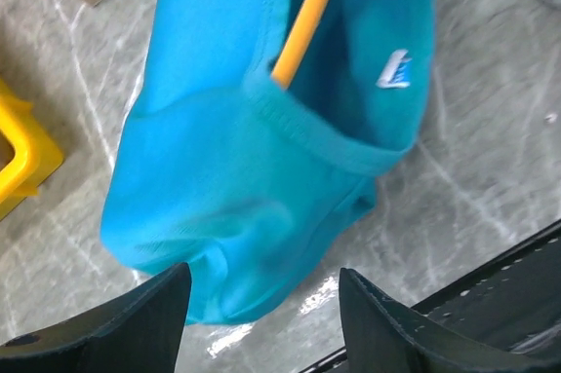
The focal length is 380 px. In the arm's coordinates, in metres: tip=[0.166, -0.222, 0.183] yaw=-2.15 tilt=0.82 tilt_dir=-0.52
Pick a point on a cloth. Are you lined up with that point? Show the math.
Cloth: at (243, 173)
Spot straight below the gripper: (287, 238)
Error right in the image ≈ -0.012 m
Error up in the image ≈ 0.041 m
Image right, in the arm's axes = (cos(yaw), sin(yaw)) = (cos(-2.15), sin(-2.15)) = (-0.547, -0.837)
Image up, in the arm's axes = (-sin(yaw), cos(yaw)) = (0.837, -0.547)
Move = error right × image right + error up × image up = -0.012 × (-0.547, -0.837) + 0.041 × (0.837, -0.547) = (0.041, -0.012) m
New position = tip + move = (0.166, -0.222) + (0.041, -0.012) = (0.207, -0.234) m
Distance to move = √(0.041² + (-0.012)²) = 0.043 m
Lined up (within 0.02 m)? 0.043 ≥ 0.02, so no
